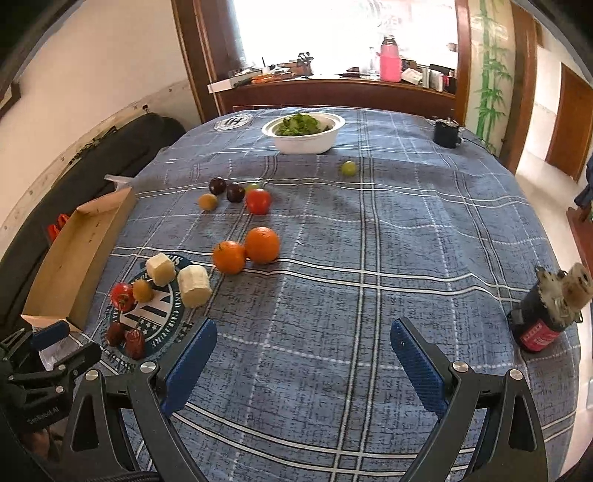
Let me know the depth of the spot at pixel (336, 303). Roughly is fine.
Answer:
about 19 centimeters
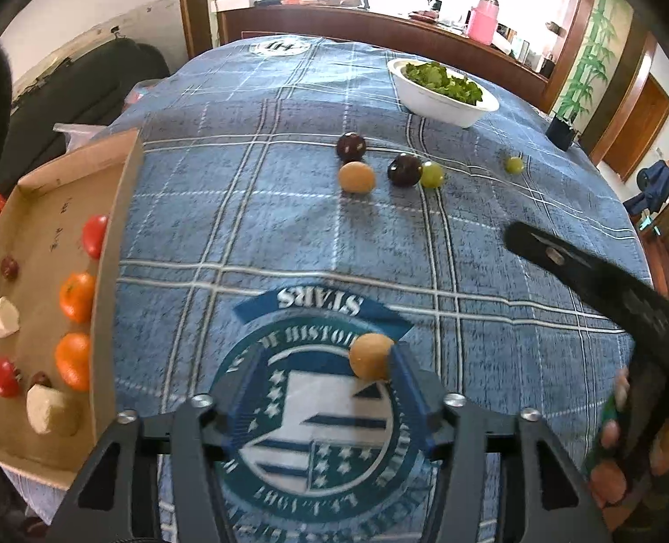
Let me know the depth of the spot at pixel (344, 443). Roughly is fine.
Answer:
about 12 centimeters
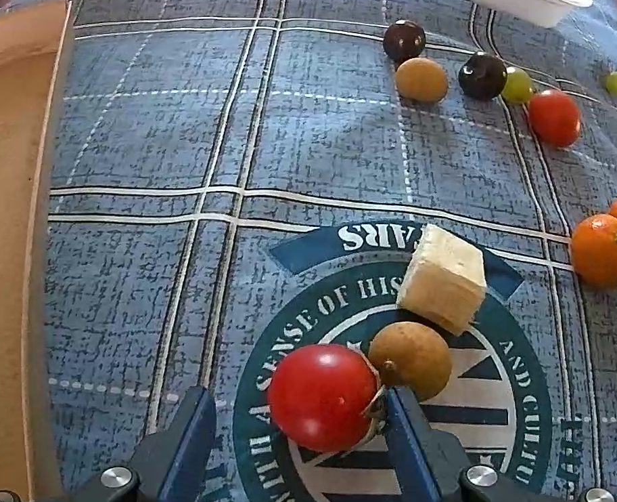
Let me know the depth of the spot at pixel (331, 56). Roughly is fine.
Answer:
about 23 centimeters
